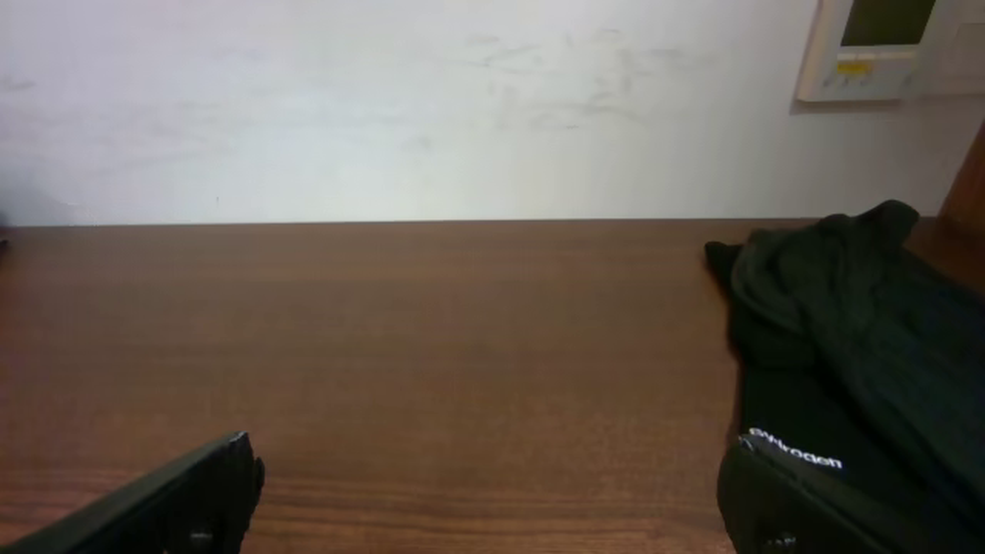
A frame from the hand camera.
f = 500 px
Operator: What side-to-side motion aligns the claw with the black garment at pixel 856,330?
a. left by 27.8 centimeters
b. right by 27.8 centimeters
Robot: b
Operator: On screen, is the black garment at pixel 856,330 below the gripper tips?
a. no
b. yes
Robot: a
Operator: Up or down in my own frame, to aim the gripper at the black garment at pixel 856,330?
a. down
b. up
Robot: a
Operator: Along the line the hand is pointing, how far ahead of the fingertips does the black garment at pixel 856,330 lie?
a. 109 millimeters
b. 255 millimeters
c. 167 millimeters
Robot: b
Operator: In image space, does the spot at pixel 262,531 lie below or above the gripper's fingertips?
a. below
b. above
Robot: a
